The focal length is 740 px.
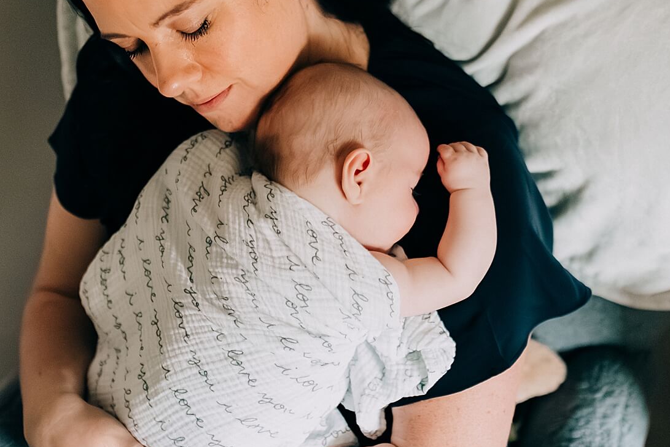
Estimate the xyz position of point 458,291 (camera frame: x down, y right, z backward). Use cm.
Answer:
(7, 13, -74)

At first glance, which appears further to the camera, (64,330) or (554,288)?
(64,330)

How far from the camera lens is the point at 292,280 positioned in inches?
28.6

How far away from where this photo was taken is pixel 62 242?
1113 millimetres

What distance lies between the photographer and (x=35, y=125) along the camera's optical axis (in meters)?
1.40

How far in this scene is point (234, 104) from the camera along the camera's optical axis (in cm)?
86

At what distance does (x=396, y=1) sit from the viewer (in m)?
0.99

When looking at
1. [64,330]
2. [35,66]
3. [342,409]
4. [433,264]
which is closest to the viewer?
[433,264]

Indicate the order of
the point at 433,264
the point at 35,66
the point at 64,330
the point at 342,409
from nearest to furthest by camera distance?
the point at 433,264 < the point at 342,409 < the point at 64,330 < the point at 35,66

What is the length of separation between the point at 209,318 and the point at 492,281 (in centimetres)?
29

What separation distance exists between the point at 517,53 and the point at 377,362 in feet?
1.34

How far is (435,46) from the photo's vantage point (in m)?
0.96

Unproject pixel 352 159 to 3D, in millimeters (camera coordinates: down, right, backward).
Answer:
(-63, 18, -727)

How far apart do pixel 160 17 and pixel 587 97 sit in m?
0.48

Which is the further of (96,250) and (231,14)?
(96,250)

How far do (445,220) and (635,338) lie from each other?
1.34 feet

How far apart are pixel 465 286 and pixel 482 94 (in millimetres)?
263

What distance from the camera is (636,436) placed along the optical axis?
95 centimetres

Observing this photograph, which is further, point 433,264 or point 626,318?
point 626,318

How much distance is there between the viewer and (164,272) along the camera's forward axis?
82 cm

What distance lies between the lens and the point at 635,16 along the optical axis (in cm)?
80

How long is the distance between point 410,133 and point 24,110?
0.85 meters

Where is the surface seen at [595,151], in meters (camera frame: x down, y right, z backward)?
(-0.08, 0.31, -0.83)
